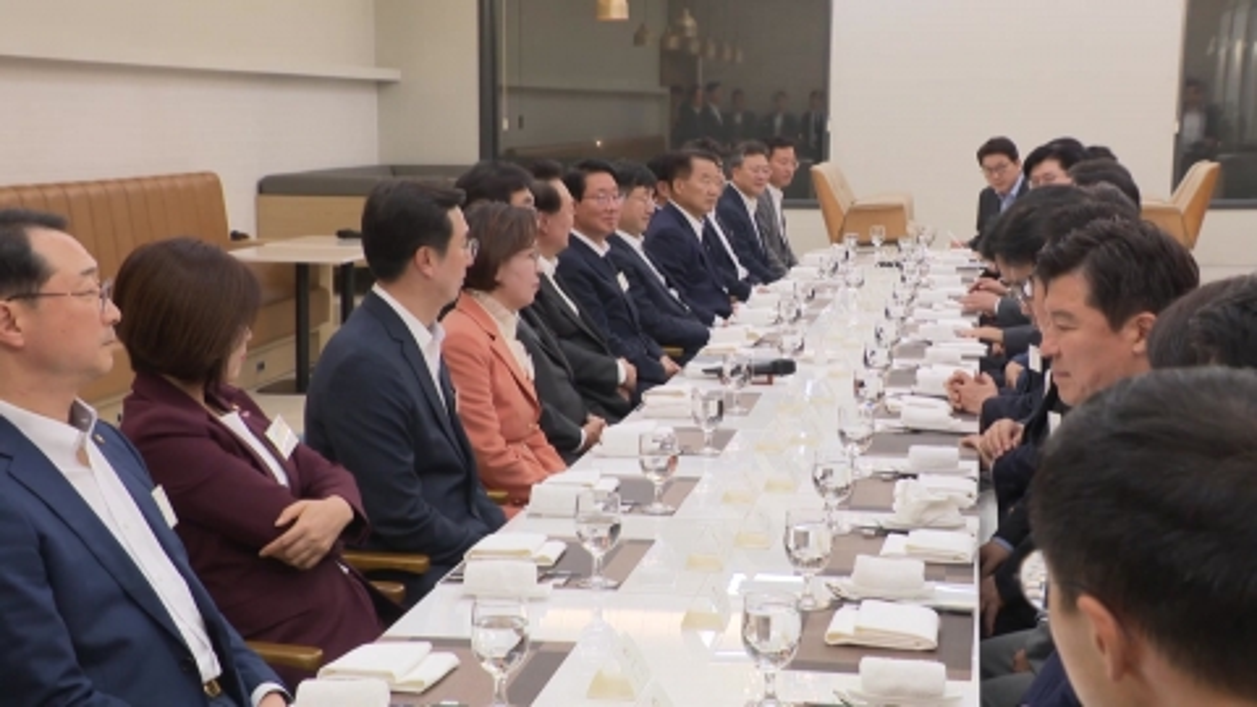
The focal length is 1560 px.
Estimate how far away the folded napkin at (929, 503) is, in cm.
304.5
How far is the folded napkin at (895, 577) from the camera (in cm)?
255.5
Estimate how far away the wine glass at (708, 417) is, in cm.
370.1
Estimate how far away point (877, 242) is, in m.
8.60
